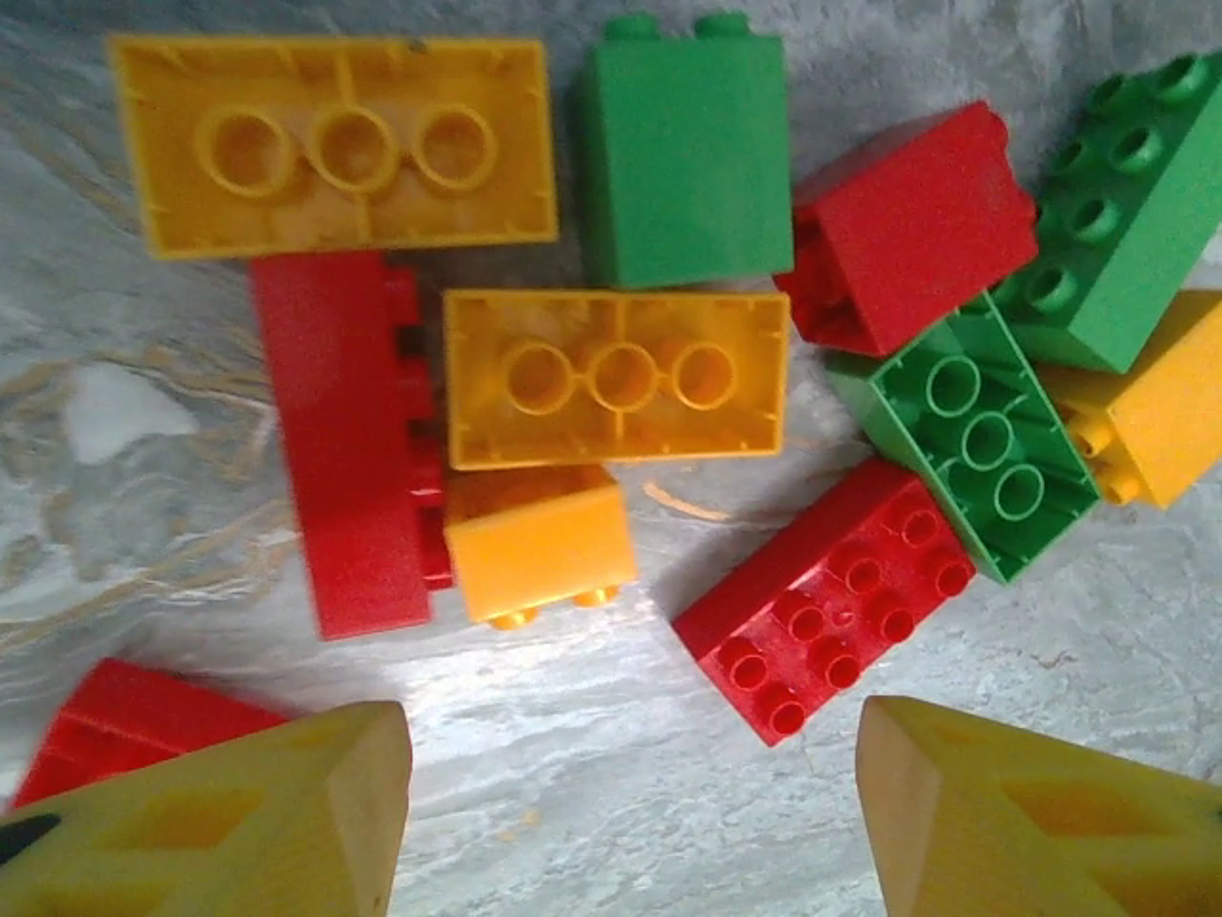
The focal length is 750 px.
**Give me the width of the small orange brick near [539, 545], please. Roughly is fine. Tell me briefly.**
Looks like 3 cm.

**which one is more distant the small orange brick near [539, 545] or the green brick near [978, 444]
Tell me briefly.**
I think the green brick.

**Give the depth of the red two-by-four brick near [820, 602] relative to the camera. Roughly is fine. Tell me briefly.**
17 cm or so.

